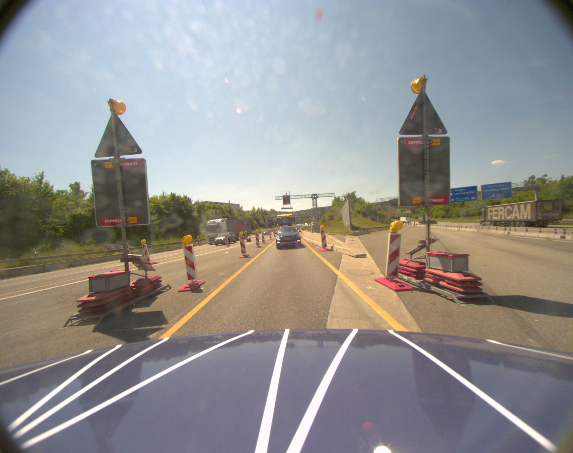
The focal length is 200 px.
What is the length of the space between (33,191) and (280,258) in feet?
124

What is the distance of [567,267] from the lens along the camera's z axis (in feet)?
20.7

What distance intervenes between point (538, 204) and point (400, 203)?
130ft

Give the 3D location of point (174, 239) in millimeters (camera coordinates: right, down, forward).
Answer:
(-23078, 2203, 40963)

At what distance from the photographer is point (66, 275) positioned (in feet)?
37.2

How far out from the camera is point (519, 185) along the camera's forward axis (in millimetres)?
43651

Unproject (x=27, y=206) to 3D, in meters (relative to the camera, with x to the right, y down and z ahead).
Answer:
(-33.34, -2.86, 25.78)

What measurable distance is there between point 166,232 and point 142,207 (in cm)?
4404

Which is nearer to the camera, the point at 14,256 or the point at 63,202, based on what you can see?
the point at 14,256

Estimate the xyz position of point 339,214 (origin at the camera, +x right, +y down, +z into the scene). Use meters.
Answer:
(15.66, -4.21, 60.47)

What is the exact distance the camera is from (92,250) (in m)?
27.6

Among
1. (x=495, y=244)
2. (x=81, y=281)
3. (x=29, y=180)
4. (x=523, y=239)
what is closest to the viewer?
(x=81, y=281)

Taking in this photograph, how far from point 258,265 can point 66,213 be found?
122 feet

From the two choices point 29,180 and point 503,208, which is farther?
point 503,208

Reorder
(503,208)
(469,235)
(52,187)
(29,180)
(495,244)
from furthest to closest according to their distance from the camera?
(503,208) > (52,187) > (29,180) > (469,235) > (495,244)

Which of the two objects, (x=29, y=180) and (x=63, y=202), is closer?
(x=29, y=180)

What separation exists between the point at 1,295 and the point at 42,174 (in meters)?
33.7

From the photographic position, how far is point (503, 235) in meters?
18.9

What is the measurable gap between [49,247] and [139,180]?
33067 millimetres

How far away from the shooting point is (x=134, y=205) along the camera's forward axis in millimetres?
4782

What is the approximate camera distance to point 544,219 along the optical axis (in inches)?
1105

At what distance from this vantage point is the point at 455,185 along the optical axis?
48.0m

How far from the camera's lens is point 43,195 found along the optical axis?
2815 centimetres
